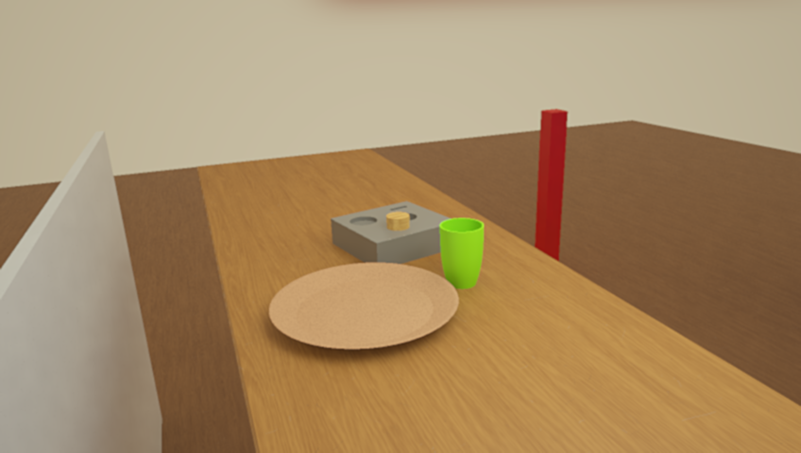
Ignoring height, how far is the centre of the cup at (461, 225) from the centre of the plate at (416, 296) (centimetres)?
16 centimetres
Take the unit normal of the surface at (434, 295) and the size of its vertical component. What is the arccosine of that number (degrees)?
23 deg
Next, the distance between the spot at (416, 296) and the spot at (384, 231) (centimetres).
17 centimetres
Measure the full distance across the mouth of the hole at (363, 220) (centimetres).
5 centimetres
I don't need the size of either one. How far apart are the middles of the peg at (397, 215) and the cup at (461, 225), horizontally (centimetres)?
15 centimetres
